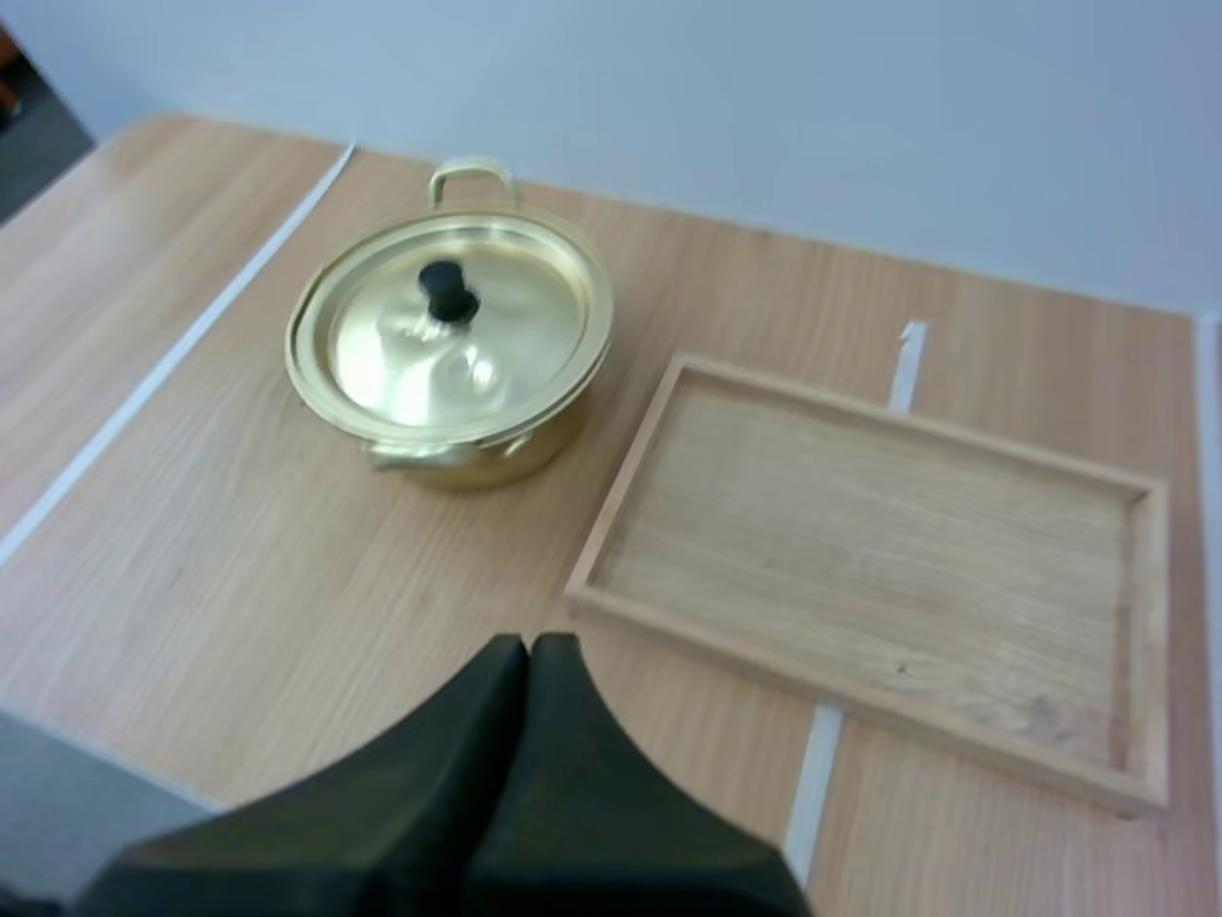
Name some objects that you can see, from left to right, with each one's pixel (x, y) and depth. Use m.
gold pot with lid: [463, 344]; 0.363 m
wooden tray: [997, 602]; 0.346 m

